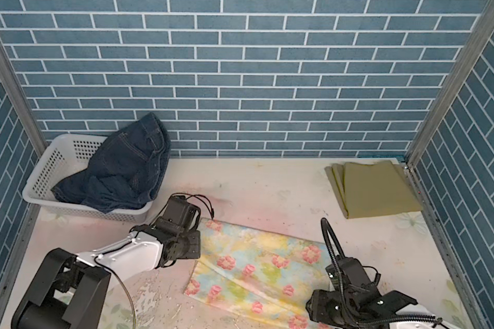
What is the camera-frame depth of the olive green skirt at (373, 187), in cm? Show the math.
Edge pixels: (335, 192), (411, 182)
Physical size ≈ 23.2 cm
Size in pixels = √((411 − 335)² + (192 − 182)²) = 77 px
Focal length ≈ 380 px
Depth = focal length × physical size ÷ size in pixels = 380 × 23.2 ÷ 77 = 114.5 cm
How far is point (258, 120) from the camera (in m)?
1.166
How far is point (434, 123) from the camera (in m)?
1.147
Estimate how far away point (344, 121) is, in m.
1.176
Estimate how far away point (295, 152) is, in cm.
128.0
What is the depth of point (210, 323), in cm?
89.7
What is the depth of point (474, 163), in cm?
99.3
